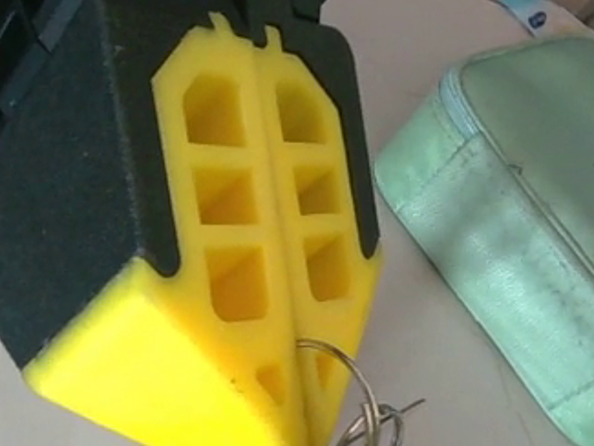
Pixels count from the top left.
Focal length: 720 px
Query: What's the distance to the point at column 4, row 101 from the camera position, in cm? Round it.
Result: That's 11cm.
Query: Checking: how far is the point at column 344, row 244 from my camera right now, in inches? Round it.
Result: About 5in.
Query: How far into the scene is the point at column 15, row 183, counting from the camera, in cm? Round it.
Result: 10cm from the camera.
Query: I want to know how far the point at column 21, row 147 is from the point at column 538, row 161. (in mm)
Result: The distance is about 376mm.
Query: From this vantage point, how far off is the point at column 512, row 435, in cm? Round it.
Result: Roughly 41cm.
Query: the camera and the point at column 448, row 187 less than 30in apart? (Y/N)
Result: Y
